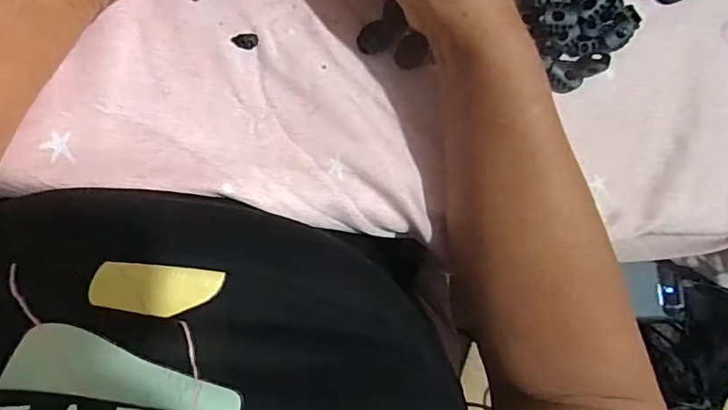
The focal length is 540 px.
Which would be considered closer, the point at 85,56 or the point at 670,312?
the point at 85,56

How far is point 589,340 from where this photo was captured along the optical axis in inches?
11.52

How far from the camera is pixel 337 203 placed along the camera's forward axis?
0.321 meters

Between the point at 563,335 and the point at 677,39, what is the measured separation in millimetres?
218

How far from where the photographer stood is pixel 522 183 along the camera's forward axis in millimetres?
290

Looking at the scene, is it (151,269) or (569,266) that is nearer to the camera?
(151,269)

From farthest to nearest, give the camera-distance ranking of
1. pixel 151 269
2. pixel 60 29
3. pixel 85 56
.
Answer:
1. pixel 85 56
2. pixel 60 29
3. pixel 151 269

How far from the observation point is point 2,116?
10.20 inches

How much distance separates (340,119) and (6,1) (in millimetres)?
180

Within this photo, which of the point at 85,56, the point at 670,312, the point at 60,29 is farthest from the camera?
the point at 670,312

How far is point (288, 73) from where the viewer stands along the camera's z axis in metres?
0.318

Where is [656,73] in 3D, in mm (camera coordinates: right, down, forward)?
(187, -86, 370)

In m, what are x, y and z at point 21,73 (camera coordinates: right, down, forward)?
(-0.172, -0.066, 0.255)

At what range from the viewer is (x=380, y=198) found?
0.325m

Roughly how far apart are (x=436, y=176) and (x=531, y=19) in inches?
4.53

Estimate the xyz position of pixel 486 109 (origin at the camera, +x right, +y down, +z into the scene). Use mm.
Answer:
(61, -49, 282)

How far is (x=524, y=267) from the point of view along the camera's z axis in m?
0.294

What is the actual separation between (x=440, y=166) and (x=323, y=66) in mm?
91

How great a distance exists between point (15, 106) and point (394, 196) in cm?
21.2

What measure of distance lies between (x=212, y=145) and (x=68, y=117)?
8.1cm

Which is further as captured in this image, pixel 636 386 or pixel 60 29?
pixel 636 386

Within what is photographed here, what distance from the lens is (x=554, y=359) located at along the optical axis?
292 mm

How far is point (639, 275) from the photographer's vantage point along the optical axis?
2.014ft
